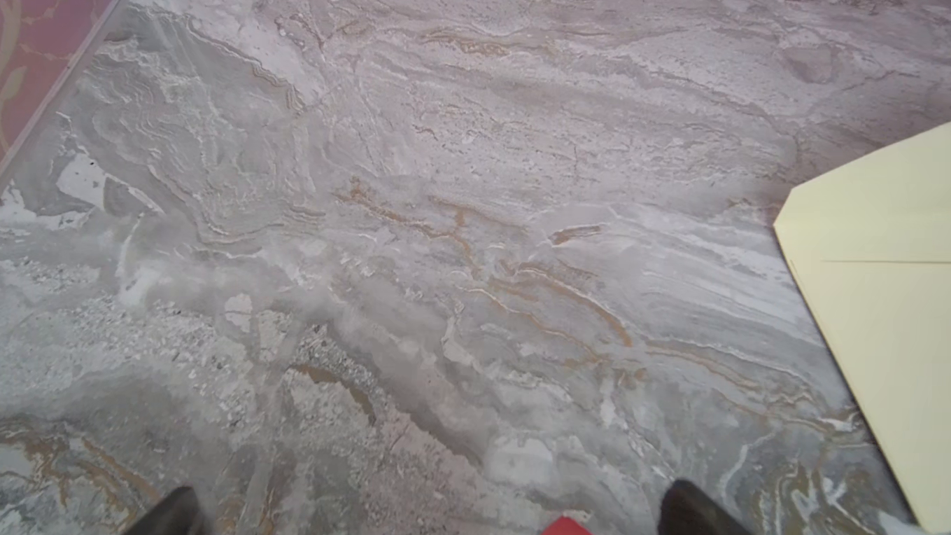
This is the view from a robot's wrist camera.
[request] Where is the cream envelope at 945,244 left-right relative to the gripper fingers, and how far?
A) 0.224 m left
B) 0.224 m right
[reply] B)
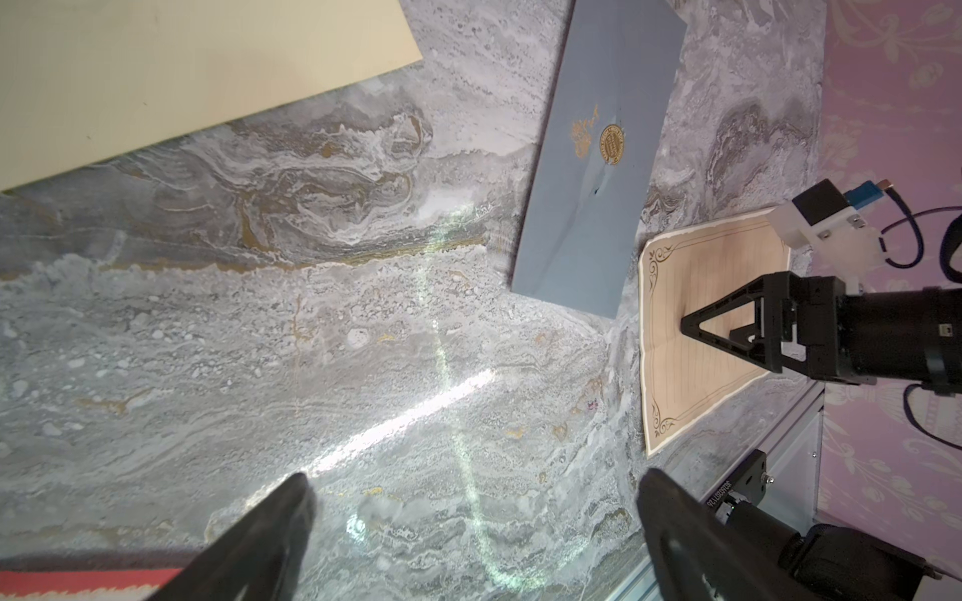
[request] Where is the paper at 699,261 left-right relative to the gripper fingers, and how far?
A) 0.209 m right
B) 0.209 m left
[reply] A)
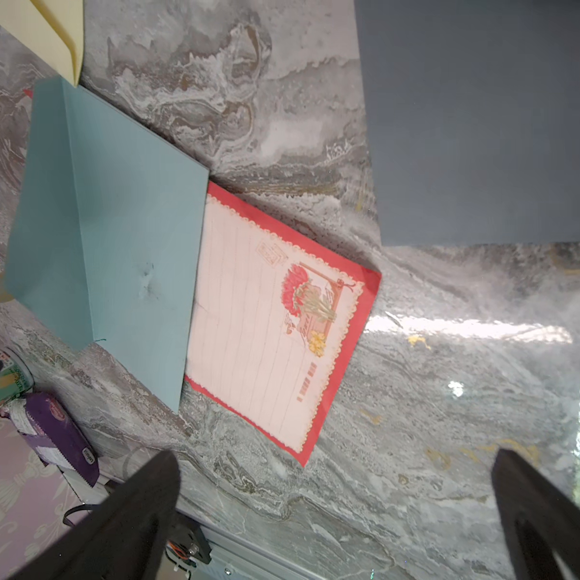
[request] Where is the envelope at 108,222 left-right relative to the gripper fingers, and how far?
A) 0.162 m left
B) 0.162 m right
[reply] A)
